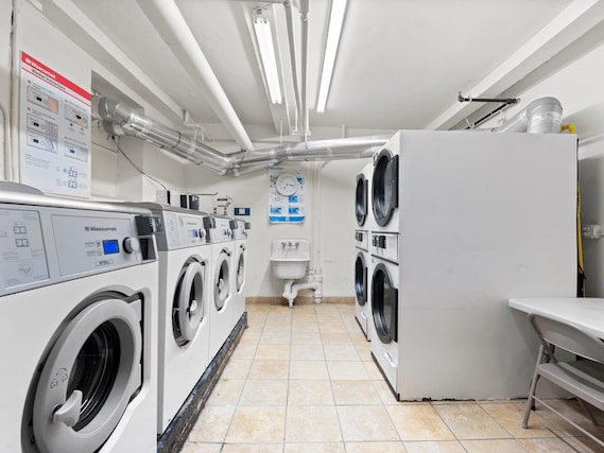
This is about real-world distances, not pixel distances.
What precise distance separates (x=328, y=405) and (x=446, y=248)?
3.98 ft

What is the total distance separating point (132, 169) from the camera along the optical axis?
2906mm

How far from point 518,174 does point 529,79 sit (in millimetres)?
1305

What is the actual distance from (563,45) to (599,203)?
1.11 meters

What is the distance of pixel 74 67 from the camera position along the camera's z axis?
1910 millimetres

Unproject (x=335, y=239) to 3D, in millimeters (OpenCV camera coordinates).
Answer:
(496, 184, 3861)

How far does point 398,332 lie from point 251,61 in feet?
7.89

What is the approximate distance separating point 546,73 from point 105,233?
3.15m

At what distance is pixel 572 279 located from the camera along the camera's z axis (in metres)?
1.63

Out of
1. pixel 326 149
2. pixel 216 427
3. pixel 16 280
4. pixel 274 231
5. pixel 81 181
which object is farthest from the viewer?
pixel 274 231

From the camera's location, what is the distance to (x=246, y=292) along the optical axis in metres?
3.85

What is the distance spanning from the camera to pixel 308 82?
8.41ft

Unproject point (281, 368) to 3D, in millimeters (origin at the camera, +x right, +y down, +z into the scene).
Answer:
(-150, 1091, 2081)

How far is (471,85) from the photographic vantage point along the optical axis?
8.28 ft

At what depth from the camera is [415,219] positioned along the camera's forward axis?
5.40 ft

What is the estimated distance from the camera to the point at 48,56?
170 cm

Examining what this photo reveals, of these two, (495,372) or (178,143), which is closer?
(495,372)

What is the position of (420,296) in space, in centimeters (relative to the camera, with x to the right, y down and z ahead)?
(74, 44, 165)

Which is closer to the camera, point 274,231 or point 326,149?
point 326,149

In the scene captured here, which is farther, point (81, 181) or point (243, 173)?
point (243, 173)

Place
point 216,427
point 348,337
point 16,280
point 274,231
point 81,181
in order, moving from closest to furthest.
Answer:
point 16,280, point 216,427, point 81,181, point 348,337, point 274,231

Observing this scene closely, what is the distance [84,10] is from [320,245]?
10.3ft

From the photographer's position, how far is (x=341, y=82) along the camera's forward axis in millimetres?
2607
